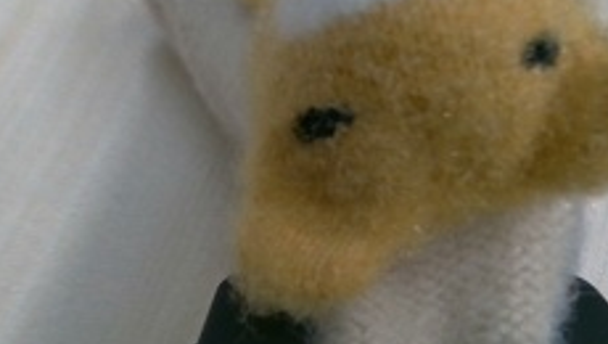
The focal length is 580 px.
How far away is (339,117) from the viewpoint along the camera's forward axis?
0.07 meters

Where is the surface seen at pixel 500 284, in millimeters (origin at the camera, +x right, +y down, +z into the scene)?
(23, 13, 66)

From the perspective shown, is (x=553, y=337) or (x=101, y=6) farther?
(x=101, y=6)

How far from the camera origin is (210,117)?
0.501ft

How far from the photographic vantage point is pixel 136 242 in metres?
0.14

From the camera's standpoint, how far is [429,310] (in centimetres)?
6.8

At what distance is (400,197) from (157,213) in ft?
0.29

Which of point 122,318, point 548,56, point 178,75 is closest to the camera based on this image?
point 548,56

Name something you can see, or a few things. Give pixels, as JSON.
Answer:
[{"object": "plush toy", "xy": [424, 149]}]

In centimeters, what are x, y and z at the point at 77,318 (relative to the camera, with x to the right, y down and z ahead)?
(-5.0, 3.3, 13.1)

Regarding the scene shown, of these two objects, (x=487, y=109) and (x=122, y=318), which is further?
(x=122, y=318)

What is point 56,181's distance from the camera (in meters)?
0.14

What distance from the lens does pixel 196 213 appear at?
0.14 m

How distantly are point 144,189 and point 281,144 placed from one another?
0.08 m

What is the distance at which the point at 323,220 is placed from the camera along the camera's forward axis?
69 millimetres

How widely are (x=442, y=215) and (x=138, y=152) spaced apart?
99 millimetres

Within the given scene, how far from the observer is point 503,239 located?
66 millimetres
